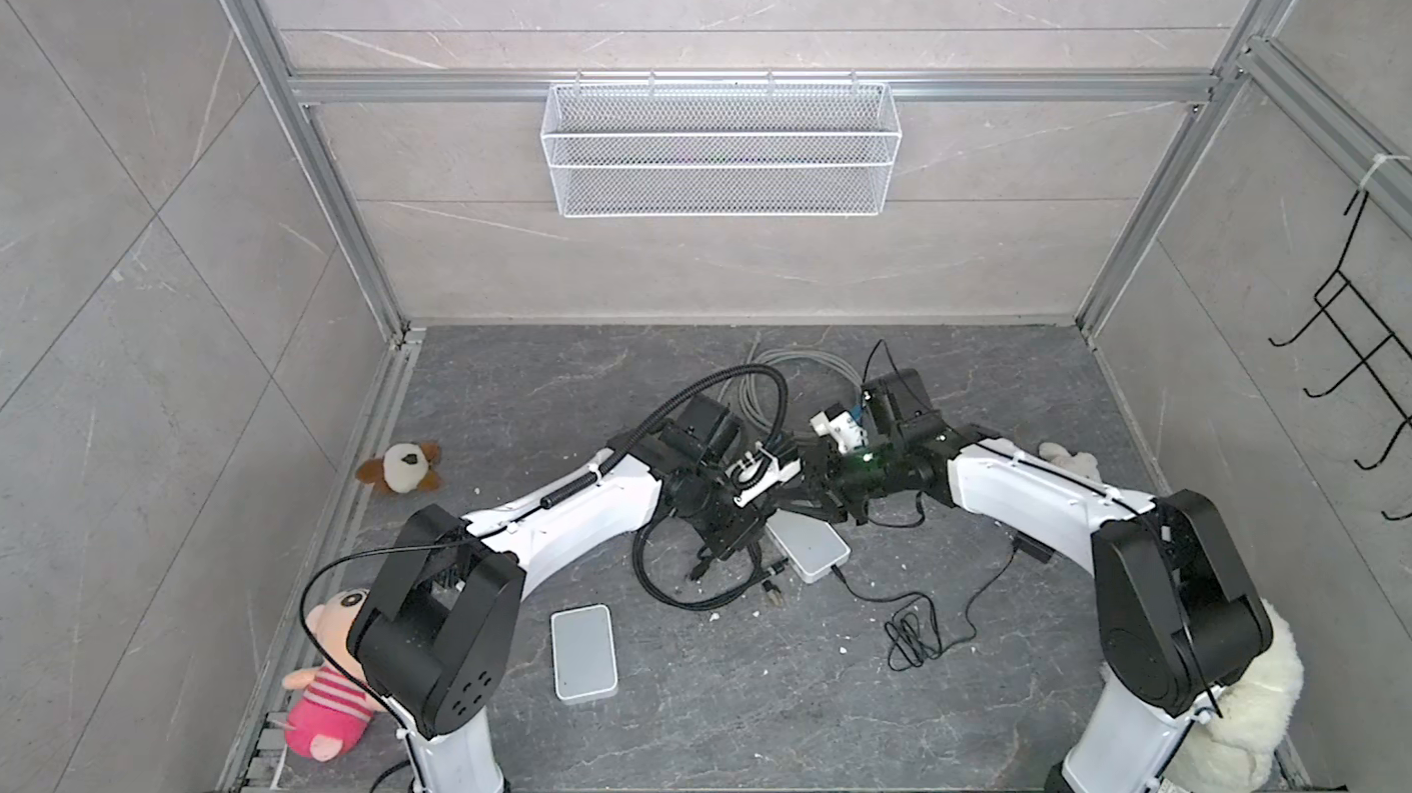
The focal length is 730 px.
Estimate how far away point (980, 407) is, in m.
1.13
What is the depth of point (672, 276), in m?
1.20
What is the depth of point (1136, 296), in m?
1.19
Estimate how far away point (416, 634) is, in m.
0.49
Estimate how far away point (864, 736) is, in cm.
82.3
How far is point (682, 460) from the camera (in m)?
0.67
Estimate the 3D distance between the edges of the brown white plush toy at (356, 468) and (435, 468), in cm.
10.2
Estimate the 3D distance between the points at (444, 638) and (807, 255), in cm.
86.2
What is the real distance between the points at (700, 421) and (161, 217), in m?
0.59
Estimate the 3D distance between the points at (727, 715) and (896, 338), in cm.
66.6
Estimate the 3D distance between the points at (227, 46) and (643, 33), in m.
0.49
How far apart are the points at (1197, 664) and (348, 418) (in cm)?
114.3
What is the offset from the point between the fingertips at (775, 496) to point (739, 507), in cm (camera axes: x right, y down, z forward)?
-4.7, -0.2, -9.1
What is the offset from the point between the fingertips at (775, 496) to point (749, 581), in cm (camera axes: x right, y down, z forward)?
-2.9, 11.5, 4.3
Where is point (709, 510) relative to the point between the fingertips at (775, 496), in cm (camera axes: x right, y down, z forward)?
-8.0, -0.4, -12.4
